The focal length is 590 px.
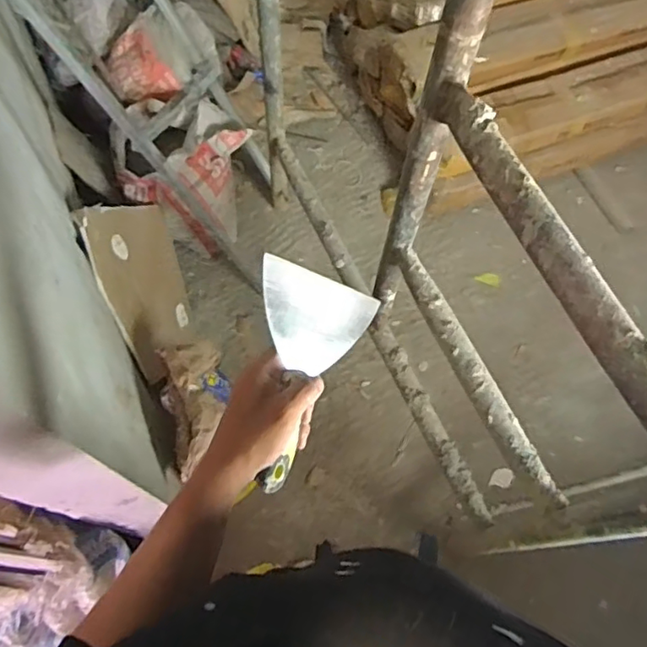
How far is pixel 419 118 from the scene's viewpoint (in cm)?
75.2

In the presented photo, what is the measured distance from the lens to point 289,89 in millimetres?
2137

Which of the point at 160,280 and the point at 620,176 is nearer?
the point at 160,280

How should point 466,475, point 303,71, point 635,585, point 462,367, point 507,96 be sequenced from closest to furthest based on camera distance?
point 462,367 < point 466,475 < point 635,585 < point 507,96 < point 303,71

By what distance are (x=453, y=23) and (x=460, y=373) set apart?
1.750 feet

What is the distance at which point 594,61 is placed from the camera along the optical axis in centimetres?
186.3

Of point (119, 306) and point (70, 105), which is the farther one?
point (70, 105)

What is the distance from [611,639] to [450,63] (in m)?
1.412

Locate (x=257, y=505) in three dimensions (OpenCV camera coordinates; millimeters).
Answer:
(-176, 483, 1560)

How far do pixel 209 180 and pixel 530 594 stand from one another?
4.642ft

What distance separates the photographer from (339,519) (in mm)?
1558

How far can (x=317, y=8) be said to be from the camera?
219.5 cm

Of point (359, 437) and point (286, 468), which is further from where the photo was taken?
point (359, 437)

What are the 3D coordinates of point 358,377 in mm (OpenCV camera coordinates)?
(105, 160, 1753)

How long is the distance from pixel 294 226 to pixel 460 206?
1.795 feet

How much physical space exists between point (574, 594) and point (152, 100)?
1.702m

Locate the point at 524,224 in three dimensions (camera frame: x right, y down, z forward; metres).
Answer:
(0.216, -0.106, 0.629)

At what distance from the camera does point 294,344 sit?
54.5 centimetres

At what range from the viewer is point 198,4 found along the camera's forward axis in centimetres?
199.1

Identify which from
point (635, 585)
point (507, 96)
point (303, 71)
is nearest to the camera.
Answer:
point (635, 585)

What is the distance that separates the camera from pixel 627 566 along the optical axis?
140.8cm

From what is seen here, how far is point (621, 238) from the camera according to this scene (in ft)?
6.556

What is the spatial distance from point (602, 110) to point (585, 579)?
142.4 cm
